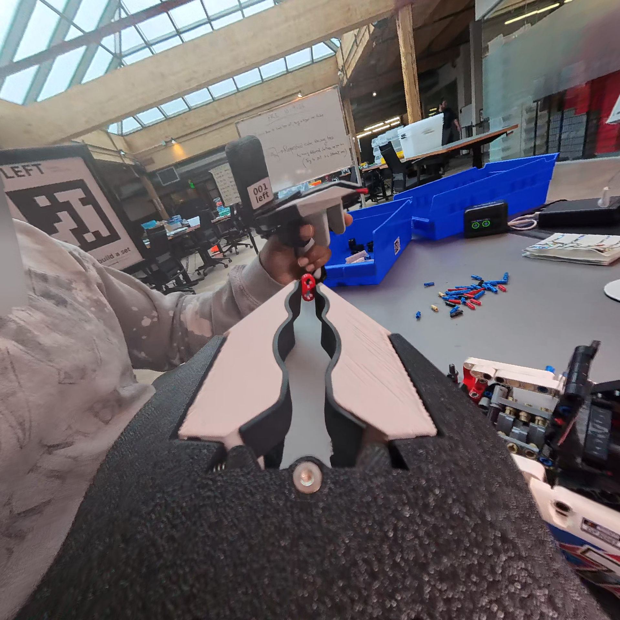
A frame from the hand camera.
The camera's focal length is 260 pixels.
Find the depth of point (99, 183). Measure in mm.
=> 652 mm.
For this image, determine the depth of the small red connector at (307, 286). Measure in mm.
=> 139 mm.
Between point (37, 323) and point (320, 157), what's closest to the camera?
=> Point (37, 323).
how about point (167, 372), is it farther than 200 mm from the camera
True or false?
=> True.
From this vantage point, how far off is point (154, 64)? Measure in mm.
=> 4286 mm.
